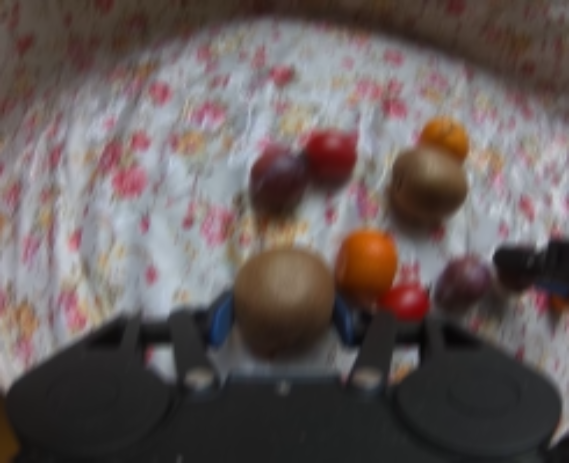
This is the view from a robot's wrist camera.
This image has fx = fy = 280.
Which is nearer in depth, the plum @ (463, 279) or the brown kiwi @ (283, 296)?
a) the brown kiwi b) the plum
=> a
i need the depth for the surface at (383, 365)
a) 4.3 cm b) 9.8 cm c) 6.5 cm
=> c
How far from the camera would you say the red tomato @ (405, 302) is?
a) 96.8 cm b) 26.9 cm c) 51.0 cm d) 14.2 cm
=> d
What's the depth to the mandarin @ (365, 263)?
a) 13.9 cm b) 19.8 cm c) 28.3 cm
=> a
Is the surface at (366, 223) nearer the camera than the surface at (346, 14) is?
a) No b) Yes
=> b
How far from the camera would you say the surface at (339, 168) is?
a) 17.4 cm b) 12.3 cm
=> a
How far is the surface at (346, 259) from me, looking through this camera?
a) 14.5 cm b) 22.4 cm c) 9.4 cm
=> a
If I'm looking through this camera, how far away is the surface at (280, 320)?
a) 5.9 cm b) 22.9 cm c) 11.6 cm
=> c
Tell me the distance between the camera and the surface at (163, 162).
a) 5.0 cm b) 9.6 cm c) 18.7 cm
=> c
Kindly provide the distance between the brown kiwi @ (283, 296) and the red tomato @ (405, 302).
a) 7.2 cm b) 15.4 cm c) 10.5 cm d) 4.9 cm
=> a
